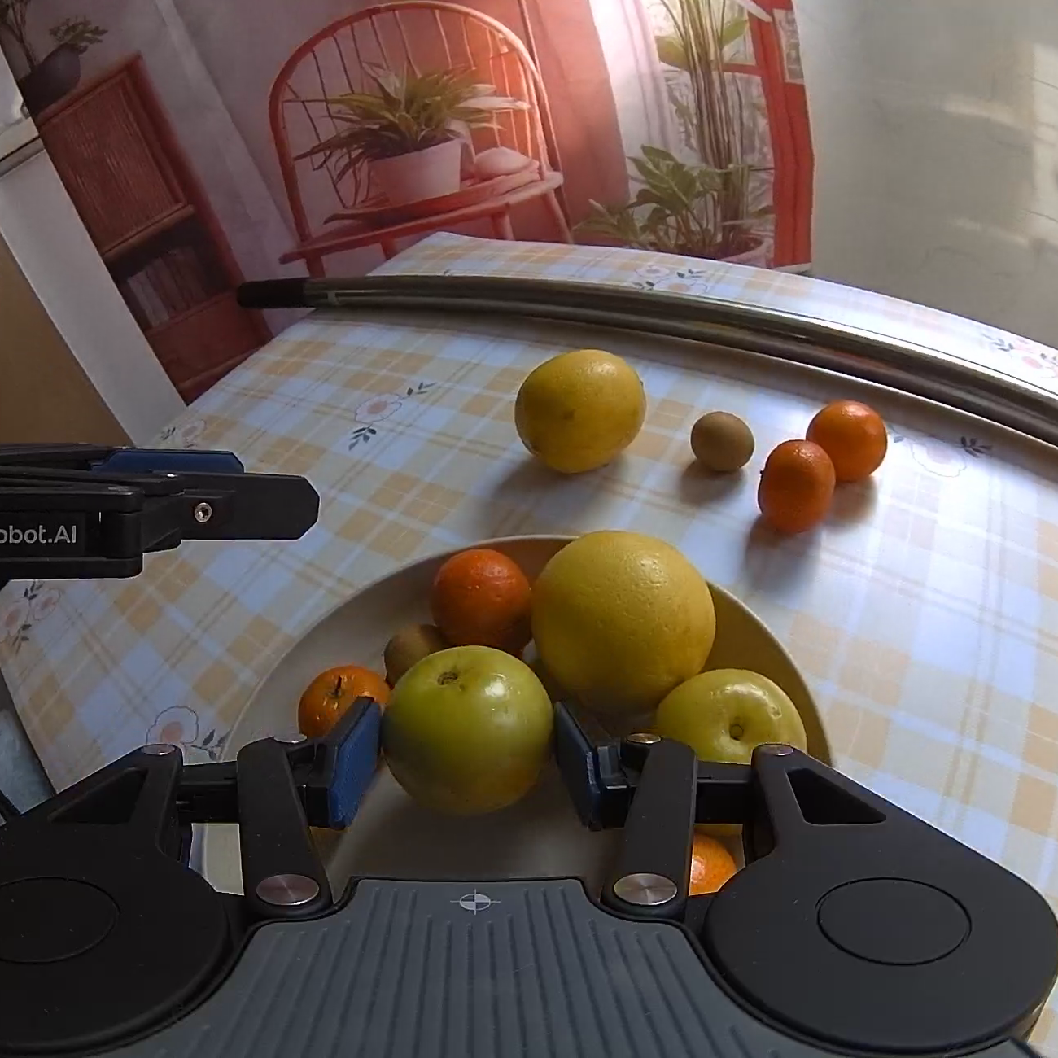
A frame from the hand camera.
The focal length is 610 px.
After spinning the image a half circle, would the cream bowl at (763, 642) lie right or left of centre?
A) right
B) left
B
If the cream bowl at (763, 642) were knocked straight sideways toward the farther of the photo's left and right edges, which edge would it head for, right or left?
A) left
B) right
A
